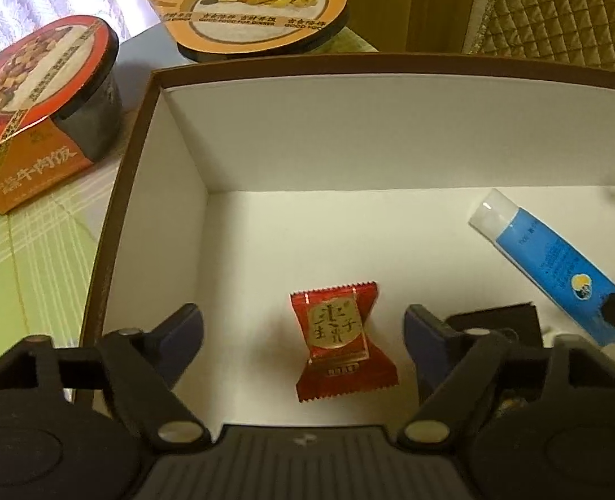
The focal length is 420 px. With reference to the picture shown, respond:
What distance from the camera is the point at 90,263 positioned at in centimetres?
27.8

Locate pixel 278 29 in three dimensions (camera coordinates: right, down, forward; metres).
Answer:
(-0.018, -0.138, 0.239)

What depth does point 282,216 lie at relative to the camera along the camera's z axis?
0.925ft

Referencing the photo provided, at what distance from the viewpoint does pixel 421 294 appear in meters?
0.253

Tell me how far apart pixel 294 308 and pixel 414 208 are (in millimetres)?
105

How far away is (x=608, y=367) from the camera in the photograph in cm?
7.4

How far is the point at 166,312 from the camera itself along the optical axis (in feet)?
0.697

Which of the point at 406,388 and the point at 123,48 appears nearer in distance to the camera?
the point at 406,388

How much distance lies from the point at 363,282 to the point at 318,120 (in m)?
0.102

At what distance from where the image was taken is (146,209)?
18.9cm

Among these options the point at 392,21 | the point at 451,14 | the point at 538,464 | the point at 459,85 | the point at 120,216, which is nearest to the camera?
the point at 538,464

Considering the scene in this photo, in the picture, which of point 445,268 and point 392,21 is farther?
point 392,21

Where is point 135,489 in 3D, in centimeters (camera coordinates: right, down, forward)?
(-2.4, 3.4, 4.9)

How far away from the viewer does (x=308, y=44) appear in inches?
9.35

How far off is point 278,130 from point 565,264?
19.8 centimetres

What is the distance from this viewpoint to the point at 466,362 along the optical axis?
0.086 m

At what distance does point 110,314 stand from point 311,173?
0.162m
